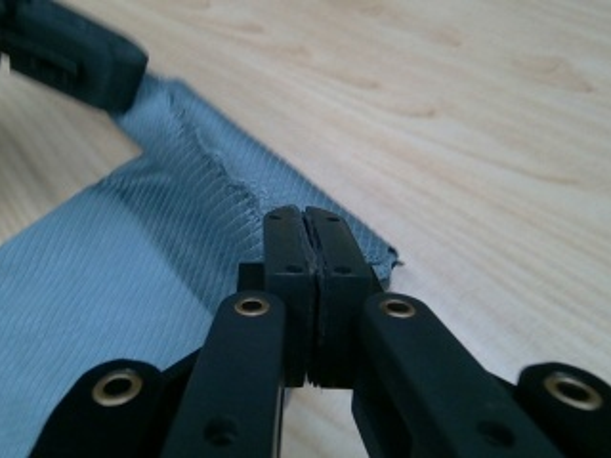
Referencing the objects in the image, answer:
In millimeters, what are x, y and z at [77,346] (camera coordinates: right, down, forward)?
(-73, 38, 126)

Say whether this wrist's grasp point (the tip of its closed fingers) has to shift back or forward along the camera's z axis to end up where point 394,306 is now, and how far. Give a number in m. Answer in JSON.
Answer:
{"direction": "back", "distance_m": 0.038}

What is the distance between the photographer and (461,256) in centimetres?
15.8

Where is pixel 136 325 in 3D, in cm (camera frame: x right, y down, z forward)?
(-5.4, 3.1, 12.7)

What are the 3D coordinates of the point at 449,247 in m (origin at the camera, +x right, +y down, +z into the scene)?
(0.053, 0.007, 0.160)

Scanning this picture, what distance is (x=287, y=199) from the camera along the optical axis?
0.458 feet

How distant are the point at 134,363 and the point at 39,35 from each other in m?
0.12

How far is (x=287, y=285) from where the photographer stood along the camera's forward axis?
0.255ft

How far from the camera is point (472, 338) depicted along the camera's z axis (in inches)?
5.51

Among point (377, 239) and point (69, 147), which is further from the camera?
point (69, 147)

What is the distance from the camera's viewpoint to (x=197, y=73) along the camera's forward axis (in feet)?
0.74

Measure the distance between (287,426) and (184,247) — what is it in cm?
6.7

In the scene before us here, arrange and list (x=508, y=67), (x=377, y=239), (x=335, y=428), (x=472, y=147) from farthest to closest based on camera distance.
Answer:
(x=508, y=67)
(x=472, y=147)
(x=377, y=239)
(x=335, y=428)

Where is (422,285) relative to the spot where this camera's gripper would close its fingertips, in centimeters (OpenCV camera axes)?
(4.3, 1.3, 3.8)

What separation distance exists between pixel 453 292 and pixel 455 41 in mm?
158

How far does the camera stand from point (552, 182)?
178 mm

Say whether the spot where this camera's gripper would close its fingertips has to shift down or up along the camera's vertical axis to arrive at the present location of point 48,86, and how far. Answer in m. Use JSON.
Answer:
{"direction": "up", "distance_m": 0.055}

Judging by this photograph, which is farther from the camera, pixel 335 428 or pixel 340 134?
pixel 340 134

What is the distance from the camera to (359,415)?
0.08 metres

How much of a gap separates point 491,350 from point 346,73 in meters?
0.15

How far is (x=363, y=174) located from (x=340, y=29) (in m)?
0.12

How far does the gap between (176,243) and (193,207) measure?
15mm

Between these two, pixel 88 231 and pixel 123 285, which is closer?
pixel 123 285

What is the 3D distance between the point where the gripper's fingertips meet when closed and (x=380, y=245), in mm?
45

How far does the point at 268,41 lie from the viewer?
0.793 ft

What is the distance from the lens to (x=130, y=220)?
0.530 feet

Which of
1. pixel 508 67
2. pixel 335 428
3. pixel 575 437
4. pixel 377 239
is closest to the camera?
pixel 575 437
